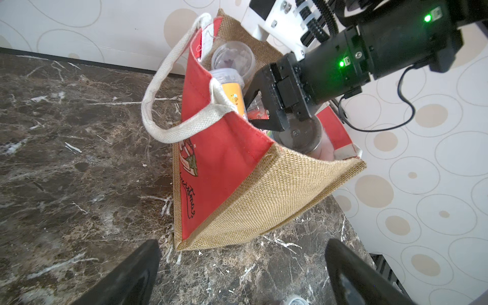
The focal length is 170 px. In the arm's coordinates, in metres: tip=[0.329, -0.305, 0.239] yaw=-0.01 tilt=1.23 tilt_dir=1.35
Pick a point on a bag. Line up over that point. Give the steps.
Bag: pixel (246, 184)
Going straight down, the gripper lands at: (160, 284)
Error right in the image ≈ 0.021 m
Error up in the image ≈ 0.057 m
Image right, in the arm's axes = (cos(yaw), sin(yaw)) = (cos(-0.01), sin(-0.01)) = (1.000, -0.010)
Image up, in the arm's axes = (-sin(yaw), cos(yaw)) = (0.010, 1.000)
Move = error right × image right + error up × image up = 0.021 × (1.000, -0.010) + 0.057 × (0.010, 1.000) = (0.022, 0.057) m
Target = tip + move = (0.329, -0.305) + (0.022, 0.057) = (0.351, -0.248) m
Length of the move = √(0.022² + 0.057²) = 0.061 m
Already lined up (within 0.02 m)? 0.061 ≥ 0.02, so no
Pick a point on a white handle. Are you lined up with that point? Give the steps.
White handle: pixel (207, 117)
Going straight down, the gripper lands at: (160, 284)
Error right in the image ≈ -0.029 m (measured parallel to the ground, though from here the point appears right of the landing spot)
Error up in the image ≈ 0.104 m
Image right, in the arm's axes = (cos(yaw), sin(yaw)) = (cos(-0.01), sin(-0.01)) = (1.000, -0.010)
Image up, in the arm's axes = (-sin(yaw), cos(yaw)) = (0.010, 1.000)
Move = error right × image right + error up × image up = -0.029 × (1.000, -0.010) + 0.104 × (0.010, 1.000) = (-0.028, 0.104) m
Target = tip + move = (0.329, -0.305) + (-0.028, 0.104) = (0.301, -0.201) m
Length of the move = √((-0.028)² + 0.104²) = 0.108 m
Lined up (within 0.02 m)? 0.108 ≥ 0.02, so no
